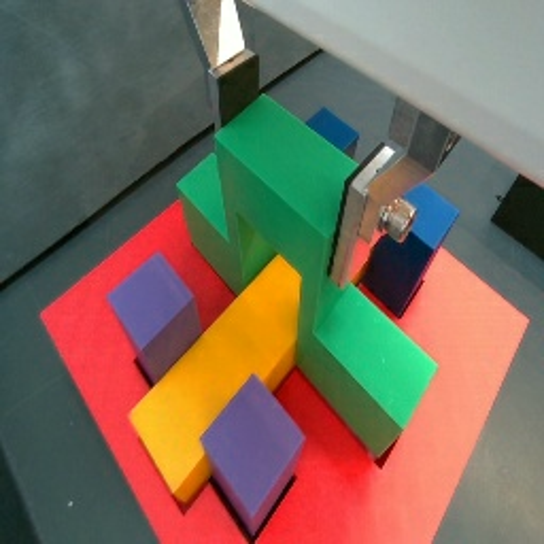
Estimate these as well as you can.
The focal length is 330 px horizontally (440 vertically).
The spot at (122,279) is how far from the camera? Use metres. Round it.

Roughly 0.23 m.

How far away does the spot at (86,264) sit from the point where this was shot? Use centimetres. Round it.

Roughly 30 cm from the viewpoint.

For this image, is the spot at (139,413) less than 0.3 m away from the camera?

yes

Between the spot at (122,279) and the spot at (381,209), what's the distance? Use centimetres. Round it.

Somewhere around 18 cm.

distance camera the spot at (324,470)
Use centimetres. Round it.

That's 18 cm.

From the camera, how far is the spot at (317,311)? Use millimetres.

It's about 149 mm away.

